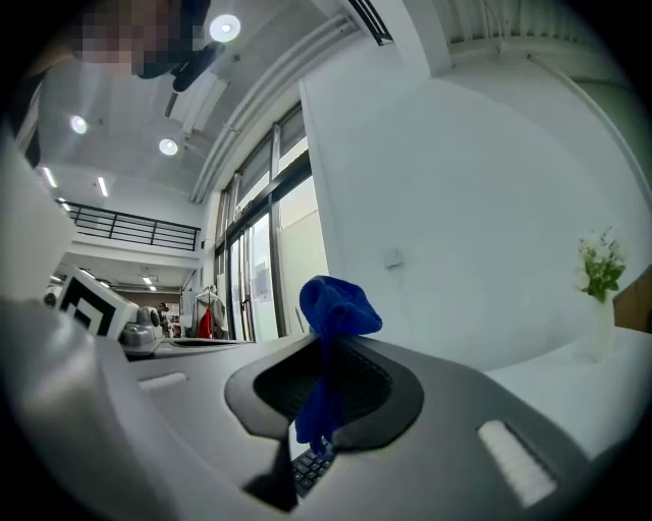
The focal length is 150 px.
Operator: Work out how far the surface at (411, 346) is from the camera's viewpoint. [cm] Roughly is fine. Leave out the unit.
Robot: 58
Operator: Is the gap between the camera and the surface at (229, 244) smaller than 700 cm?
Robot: Yes.
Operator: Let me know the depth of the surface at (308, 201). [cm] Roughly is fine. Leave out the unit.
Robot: 163
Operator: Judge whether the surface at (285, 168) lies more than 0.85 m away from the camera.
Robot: Yes.
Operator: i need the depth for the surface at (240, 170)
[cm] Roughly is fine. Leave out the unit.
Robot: 355
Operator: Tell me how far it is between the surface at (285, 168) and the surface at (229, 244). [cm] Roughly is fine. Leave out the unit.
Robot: 206
